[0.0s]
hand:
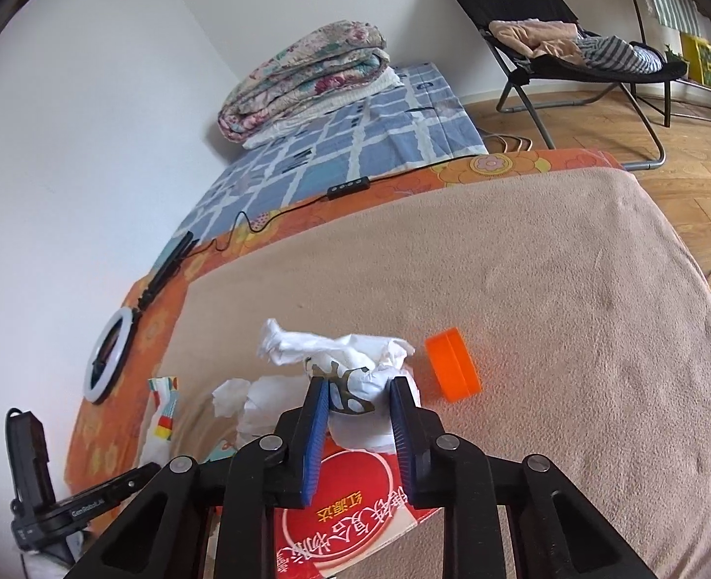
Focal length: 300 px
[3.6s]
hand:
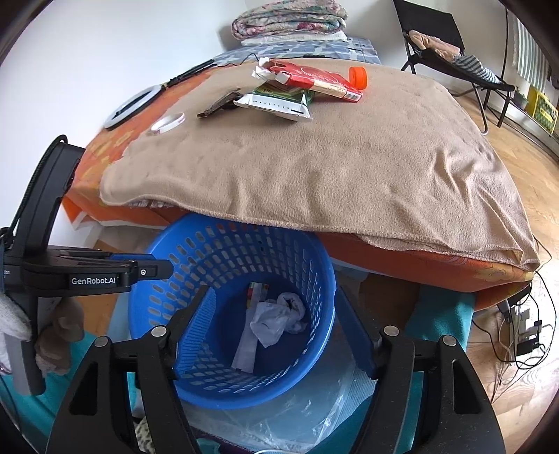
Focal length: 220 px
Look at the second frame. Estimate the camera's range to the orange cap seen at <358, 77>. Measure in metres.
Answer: 0.269
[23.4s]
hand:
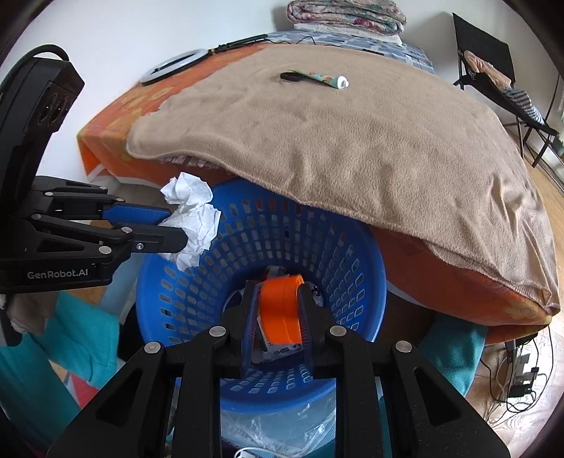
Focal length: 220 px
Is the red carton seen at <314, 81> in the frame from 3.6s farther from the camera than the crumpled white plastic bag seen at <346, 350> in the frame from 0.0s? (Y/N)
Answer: Y
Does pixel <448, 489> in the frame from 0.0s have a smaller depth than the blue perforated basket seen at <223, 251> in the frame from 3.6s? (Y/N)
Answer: Y
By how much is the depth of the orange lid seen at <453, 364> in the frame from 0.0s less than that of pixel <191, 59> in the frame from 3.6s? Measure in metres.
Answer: 0.685
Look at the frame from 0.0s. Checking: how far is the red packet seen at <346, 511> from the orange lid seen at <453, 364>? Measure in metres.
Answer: 0.099
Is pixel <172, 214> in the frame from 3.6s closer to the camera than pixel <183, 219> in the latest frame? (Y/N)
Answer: N
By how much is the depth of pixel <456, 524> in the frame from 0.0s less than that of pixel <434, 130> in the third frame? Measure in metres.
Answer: 0.147
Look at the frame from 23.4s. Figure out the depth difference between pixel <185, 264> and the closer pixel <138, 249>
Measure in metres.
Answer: 0.041
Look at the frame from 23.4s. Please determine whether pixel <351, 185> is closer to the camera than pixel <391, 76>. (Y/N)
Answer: Y
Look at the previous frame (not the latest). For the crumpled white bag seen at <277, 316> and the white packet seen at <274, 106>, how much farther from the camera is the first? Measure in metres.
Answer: 0.144
